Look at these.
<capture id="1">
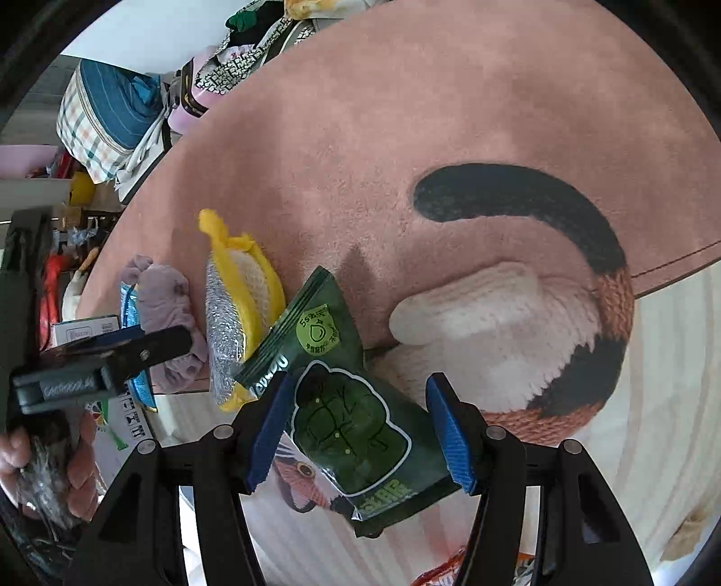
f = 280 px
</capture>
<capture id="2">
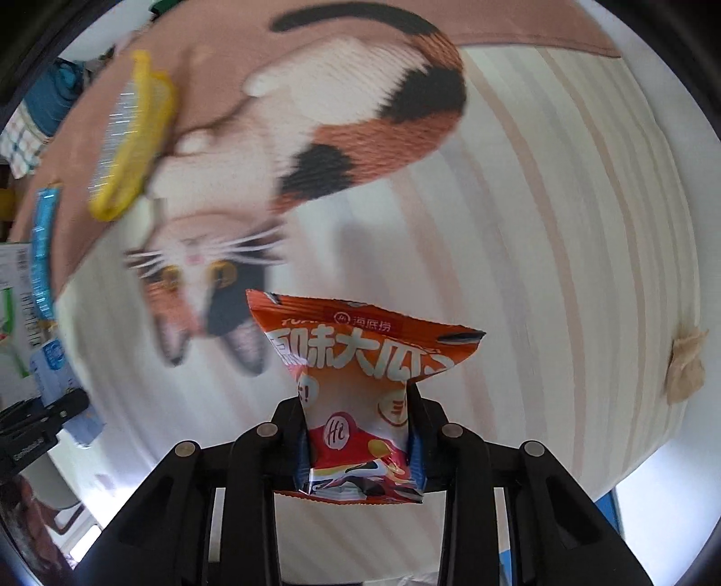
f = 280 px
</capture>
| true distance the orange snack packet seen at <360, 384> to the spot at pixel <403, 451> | 27 mm |
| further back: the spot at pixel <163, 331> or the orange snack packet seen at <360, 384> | the spot at pixel <163, 331> |
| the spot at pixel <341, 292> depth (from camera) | 154 mm |
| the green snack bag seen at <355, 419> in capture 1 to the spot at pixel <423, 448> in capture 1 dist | 30 mm |
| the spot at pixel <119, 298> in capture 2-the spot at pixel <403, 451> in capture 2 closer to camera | the spot at pixel <403, 451> in capture 2 |
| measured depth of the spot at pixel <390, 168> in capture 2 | 141 mm |
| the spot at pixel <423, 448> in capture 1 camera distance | 98 mm |
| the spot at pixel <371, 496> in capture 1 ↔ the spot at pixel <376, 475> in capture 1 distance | 11 mm |
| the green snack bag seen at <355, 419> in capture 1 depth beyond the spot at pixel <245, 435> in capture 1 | 30 mm |
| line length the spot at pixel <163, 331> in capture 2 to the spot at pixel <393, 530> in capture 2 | 256 mm |
